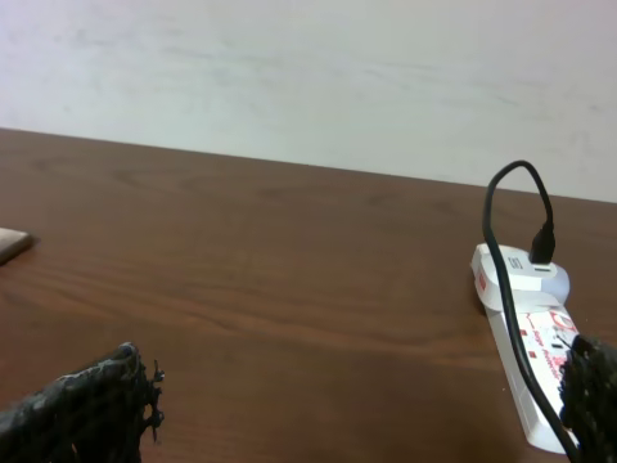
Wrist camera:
the point at 580,436 distance from lens (inches)	3.0
sensor-to-point at 14,49 distance (inches)	23.8
the point at 30,214 distance from lens (inches)	18.7
true distance the point at 473,373 to the point at 14,49 (inches)	27.7
